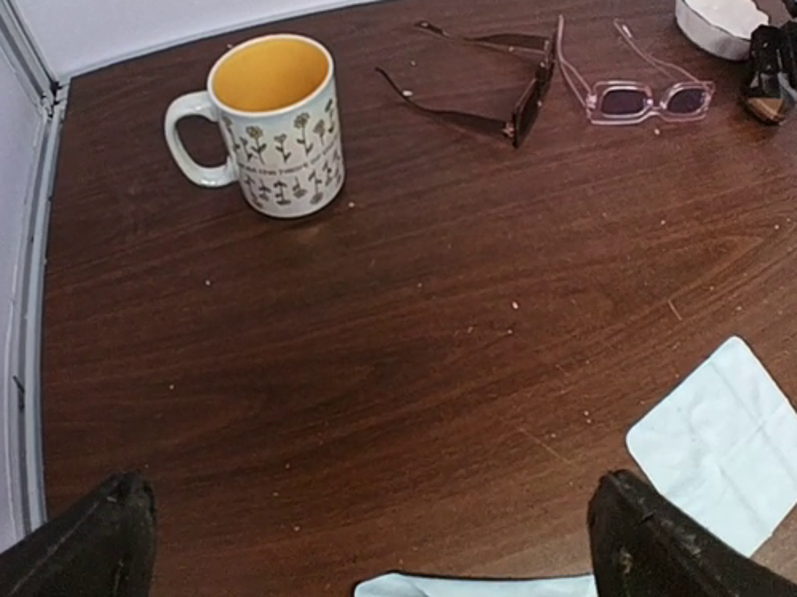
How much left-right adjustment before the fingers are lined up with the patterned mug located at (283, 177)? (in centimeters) Measured left/right from the fingertips, the patterned mug located at (283, 177) sits 6.4 cm left.
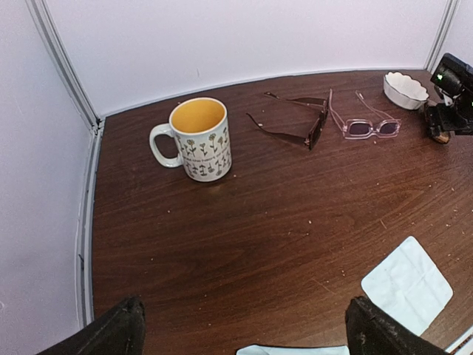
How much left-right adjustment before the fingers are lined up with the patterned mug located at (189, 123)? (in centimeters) Measured left/right from the fingertips, the patterned mug located at (189, 123) sits 9.4 cm left.
